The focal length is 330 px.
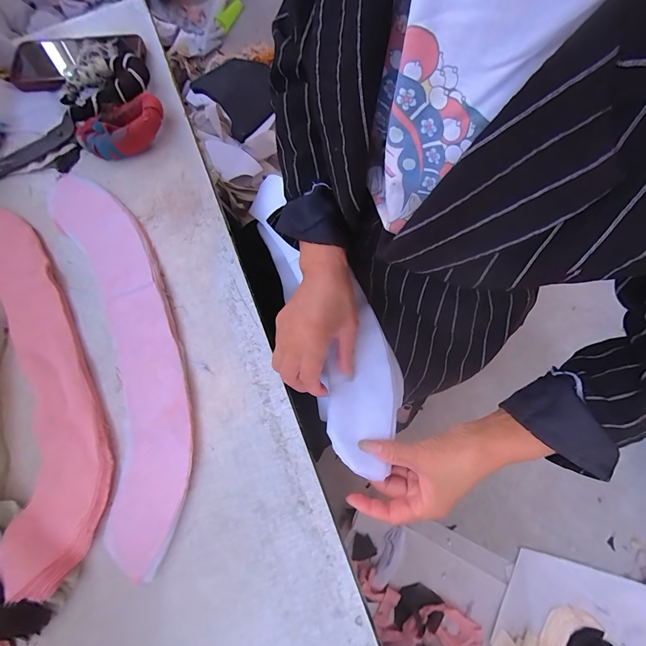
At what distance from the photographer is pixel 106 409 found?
0.335m

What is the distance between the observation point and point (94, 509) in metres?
0.310

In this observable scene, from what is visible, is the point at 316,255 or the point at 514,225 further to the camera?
the point at 316,255

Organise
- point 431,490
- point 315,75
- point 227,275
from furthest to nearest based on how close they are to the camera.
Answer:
point 227,275 > point 431,490 > point 315,75

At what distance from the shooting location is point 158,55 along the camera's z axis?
454 millimetres

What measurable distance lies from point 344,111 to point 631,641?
0.998 meters

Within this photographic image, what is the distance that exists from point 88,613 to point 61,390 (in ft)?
0.672

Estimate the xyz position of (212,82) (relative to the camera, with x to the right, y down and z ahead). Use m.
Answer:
(-0.308, -0.670, 0.905)

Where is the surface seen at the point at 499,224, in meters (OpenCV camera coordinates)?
(0.107, -0.060, 0.197)

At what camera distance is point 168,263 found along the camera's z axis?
37.6 cm

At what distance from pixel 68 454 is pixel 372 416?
0.970ft

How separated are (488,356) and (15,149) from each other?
2.144 feet

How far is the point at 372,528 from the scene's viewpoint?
66.7cm

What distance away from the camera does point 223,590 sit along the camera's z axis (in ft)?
0.966

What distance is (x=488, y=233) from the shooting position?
205mm

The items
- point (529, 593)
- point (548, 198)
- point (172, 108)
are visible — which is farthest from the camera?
point (529, 593)

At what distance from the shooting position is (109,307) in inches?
14.05

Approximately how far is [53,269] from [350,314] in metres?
0.352

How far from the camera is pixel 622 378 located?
258 mm

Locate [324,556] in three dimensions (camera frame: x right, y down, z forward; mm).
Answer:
(2, 215, 298)

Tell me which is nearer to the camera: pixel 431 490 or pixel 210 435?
pixel 431 490

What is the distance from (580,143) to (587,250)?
2.49 inches
